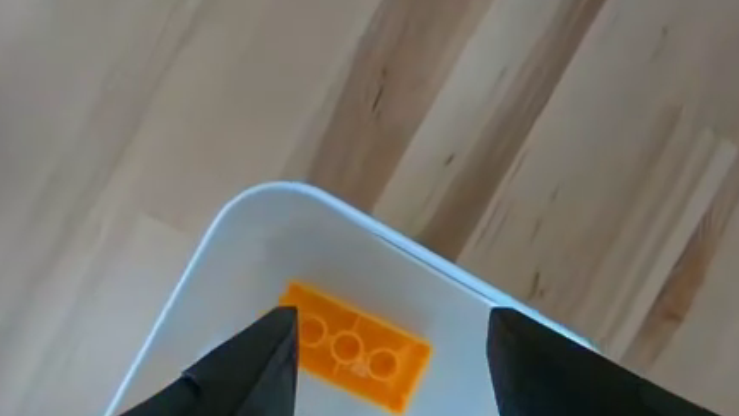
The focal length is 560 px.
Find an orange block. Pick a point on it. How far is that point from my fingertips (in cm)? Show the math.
Where the fingertips would meet: at (402, 336), depth ≈ 11.0 cm
Orange block: at (365, 355), depth ≈ 22.6 cm
Forward = object depth − fingertip depth = 22.6 − 11.0 = 11.6 cm
Right of the fingertips ≈ -0.5 cm
Down from the fingertips ≈ 2.8 cm
Distance = √(forward² + right² + down²) = √(11.6² + (-0.5)² + 2.8²) = 11.9 cm
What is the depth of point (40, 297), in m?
0.248
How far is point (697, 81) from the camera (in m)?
0.252
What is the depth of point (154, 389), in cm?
25.0
